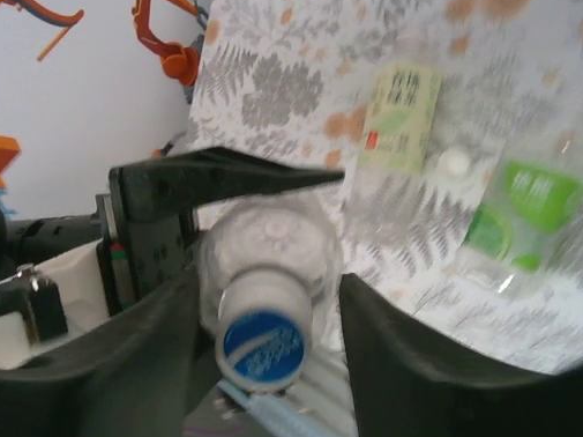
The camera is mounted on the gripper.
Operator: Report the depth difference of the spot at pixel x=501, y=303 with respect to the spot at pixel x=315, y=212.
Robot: 7.9 inches.
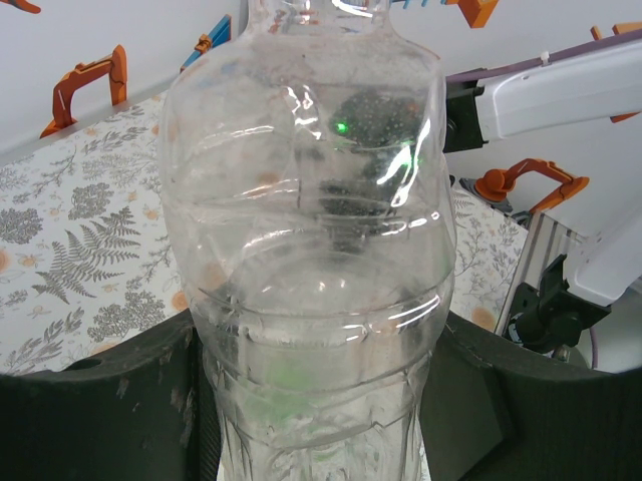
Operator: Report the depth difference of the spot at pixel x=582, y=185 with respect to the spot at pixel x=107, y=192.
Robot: 5.9 inches.
